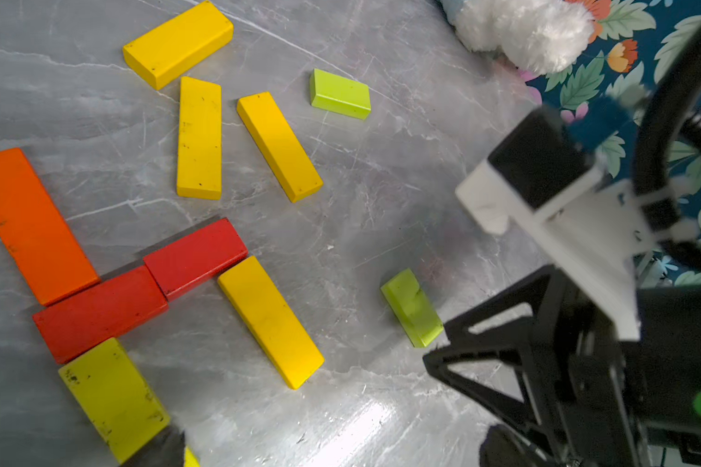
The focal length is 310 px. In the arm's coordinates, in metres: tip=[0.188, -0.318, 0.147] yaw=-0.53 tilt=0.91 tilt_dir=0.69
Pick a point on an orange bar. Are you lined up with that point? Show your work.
Orange bar: pixel (27, 221)
Where the gripper would land, going straight down: (259, 413)
Error right in the image: about -0.143 m
Error up in the image: about 0.099 m
Image right, in the arm's axes = (cos(yaw), sin(yaw)) = (cos(-0.53), sin(-0.53)) = (0.863, -0.506)
Image up, in the arm's axes = (-sin(yaw), cos(yaw)) = (0.506, 0.863)
Move = error right * image right + error up * image up = -0.143 * (0.863, -0.506) + 0.099 * (0.506, 0.863) = (-0.073, 0.158) m
Goal = tip + move = (0.188, -0.318) + (-0.073, 0.158) = (0.115, -0.160) m
Length of the move = sqrt((-0.073)^2 + 0.158^2) = 0.174 m
Lined up (within 0.02 m)? 0.174 >= 0.02, so no
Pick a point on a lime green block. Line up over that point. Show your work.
Lime green block: pixel (338, 94)
Where the gripper would land, going straight down: (259, 413)
Error right in the image: about 0.049 m
Error up in the image: about 0.267 m
Image right, in the arm's axes = (cos(yaw), sin(yaw)) = (cos(-0.53), sin(-0.53)) = (0.863, -0.506)
Image up, in the arm's axes = (-sin(yaw), cos(yaw)) = (0.506, 0.863)
Move = error right * image right + error up * image up = 0.049 * (0.863, -0.506) + 0.267 * (0.506, 0.863) = (0.177, 0.206) m
Goal = tip + move = (0.188, -0.318) + (0.177, 0.206) = (0.365, -0.112) m
Length of the move = sqrt(0.177^2 + 0.206^2) = 0.272 m
Lined up already (within 0.02 m)? 0.272 >= 0.02, so no
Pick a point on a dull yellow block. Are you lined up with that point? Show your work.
Dull yellow block: pixel (163, 54)
Where the gripper would land, going straight down: (259, 413)
Error right in the image: about -0.099 m
Error up in the image: about 0.244 m
Image right, in the arm's axes = (cos(yaw), sin(yaw)) = (cos(-0.53), sin(-0.53)) = (0.863, -0.506)
Image up, in the arm's axes = (-sin(yaw), cos(yaw)) = (0.506, 0.863)
Move = error right * image right + error up * image up = -0.099 * (0.863, -0.506) + 0.244 * (0.506, 0.863) = (0.038, 0.261) m
Goal = tip + move = (0.188, -0.318) + (0.038, 0.261) = (0.226, -0.057) m
Length of the move = sqrt(0.038^2 + 0.261^2) = 0.264 m
Lined up (within 0.02 m)? 0.264 >= 0.02, so no
